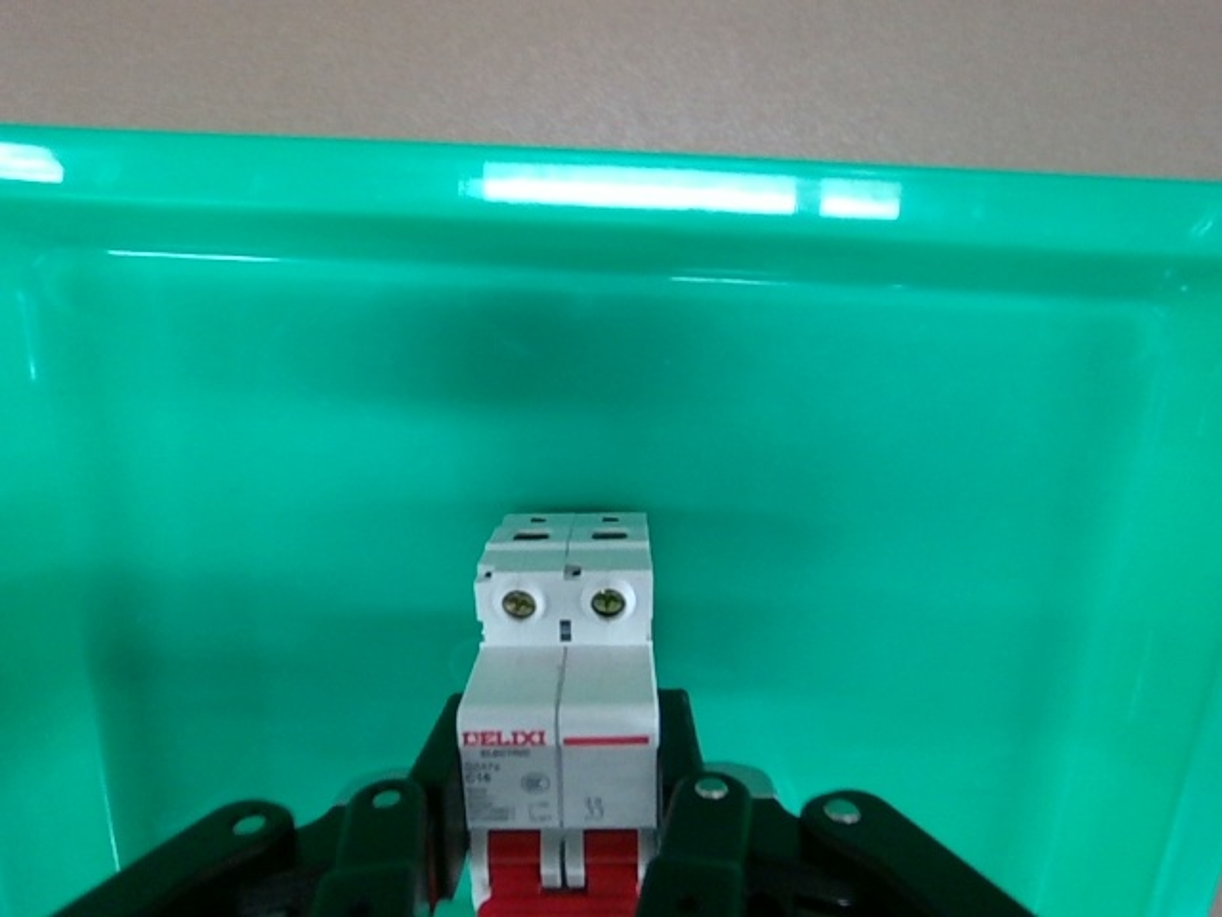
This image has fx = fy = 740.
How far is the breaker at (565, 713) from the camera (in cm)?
13.4
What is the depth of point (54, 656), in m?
0.201
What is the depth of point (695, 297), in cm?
18.2
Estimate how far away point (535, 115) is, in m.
0.173
